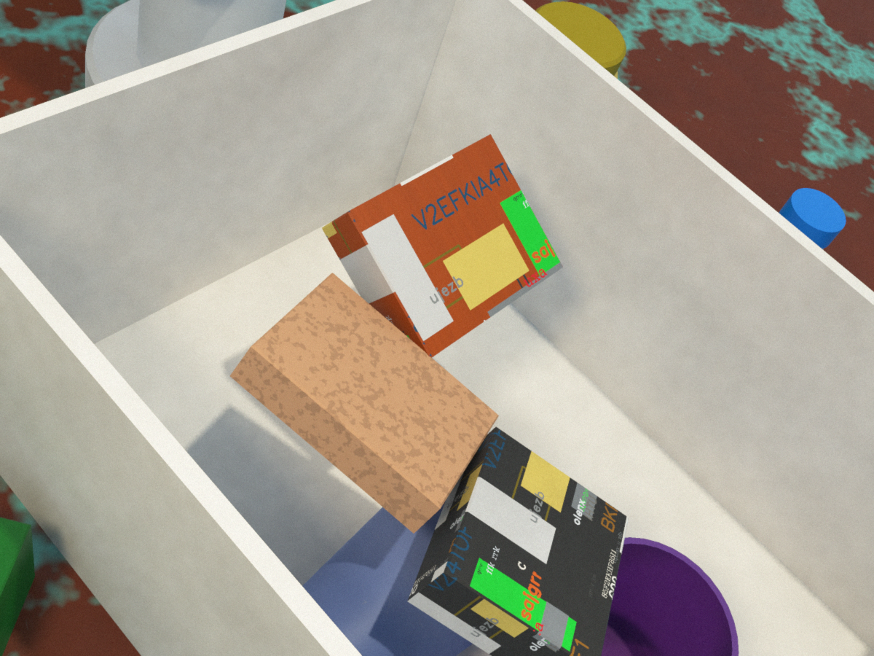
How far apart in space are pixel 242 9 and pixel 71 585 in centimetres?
31.4

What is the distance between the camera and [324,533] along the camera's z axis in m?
0.510

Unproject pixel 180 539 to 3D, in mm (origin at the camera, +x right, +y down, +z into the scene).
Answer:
(-86, 70, 349)

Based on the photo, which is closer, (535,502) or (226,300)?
(535,502)

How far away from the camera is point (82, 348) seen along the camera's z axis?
0.343 metres

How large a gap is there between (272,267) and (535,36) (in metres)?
0.197

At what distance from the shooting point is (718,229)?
1.650 ft

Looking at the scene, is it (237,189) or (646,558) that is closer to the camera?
(646,558)

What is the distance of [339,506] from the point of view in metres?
0.521

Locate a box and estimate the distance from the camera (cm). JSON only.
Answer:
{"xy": [445, 247], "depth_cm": 45.8}

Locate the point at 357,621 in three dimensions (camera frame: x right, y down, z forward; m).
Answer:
(-0.032, 0.116, 0.415)

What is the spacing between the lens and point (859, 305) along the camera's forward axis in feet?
1.535

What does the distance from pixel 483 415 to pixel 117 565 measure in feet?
0.524

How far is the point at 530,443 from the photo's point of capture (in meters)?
0.576

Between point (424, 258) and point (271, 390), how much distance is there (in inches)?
3.74

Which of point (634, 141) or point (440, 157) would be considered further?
point (440, 157)

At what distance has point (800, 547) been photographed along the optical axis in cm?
55.9

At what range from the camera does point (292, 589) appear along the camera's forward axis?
12.30 inches
